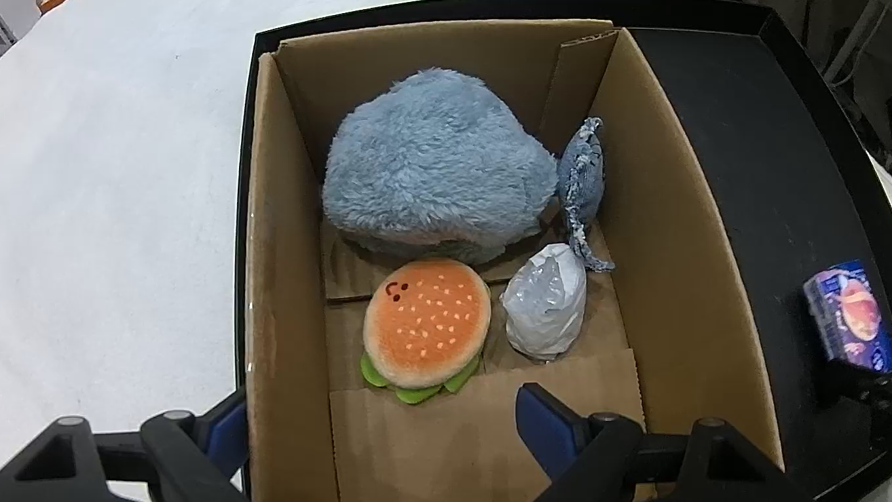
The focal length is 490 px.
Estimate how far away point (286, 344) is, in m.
0.161
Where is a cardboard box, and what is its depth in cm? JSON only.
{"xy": [666, 350], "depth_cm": 17.6}
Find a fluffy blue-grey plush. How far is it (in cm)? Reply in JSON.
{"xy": [433, 167], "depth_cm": 17.3}
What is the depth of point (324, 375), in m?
0.206
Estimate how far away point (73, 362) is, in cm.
24.6
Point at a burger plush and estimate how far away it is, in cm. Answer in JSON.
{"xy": [426, 324], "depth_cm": 19.4}
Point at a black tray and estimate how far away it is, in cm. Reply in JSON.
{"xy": [797, 191], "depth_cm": 24.1}
